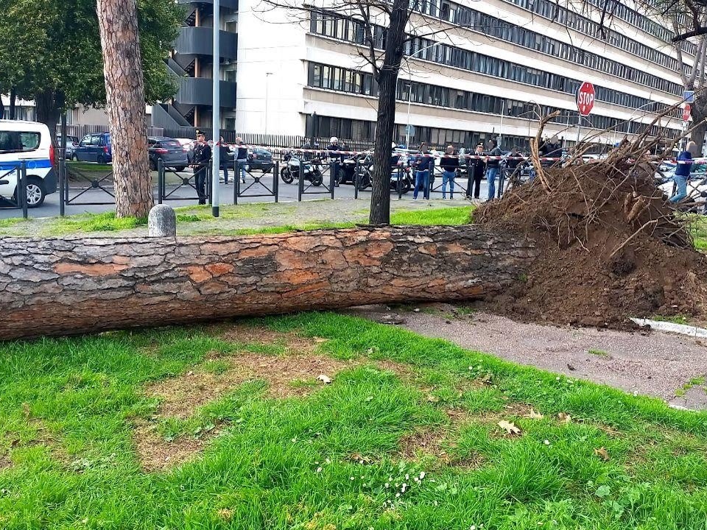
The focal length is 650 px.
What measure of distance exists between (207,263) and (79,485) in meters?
2.50

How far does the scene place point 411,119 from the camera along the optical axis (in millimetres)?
49918

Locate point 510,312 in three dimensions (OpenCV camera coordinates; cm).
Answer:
(151, 46, 626)

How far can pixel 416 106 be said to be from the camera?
49984 millimetres

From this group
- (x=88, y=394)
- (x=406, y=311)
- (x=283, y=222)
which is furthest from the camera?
(x=283, y=222)

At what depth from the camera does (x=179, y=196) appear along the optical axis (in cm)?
1866

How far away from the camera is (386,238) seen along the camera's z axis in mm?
6171

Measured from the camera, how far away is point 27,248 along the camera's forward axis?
16.0 feet

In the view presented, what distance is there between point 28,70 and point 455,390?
2265cm

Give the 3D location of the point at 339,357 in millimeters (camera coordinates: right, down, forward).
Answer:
(-102, 688, 4839)

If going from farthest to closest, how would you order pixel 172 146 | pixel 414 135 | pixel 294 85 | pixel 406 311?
1. pixel 414 135
2. pixel 294 85
3. pixel 172 146
4. pixel 406 311

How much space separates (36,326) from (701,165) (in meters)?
20.9

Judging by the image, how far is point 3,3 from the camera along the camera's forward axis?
74.1 feet

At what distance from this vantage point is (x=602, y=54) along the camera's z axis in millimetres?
69246

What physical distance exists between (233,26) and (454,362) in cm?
4312

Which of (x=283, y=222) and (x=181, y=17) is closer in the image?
(x=283, y=222)

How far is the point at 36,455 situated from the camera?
3.25 m

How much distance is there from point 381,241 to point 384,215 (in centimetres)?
409

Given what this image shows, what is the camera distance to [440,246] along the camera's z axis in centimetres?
640

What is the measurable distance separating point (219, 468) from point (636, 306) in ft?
15.0

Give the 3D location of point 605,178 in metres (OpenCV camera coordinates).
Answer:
(2.84, -0.98, 7.37)

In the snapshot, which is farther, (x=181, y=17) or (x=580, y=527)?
(x=181, y=17)

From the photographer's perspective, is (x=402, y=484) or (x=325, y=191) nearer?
(x=402, y=484)
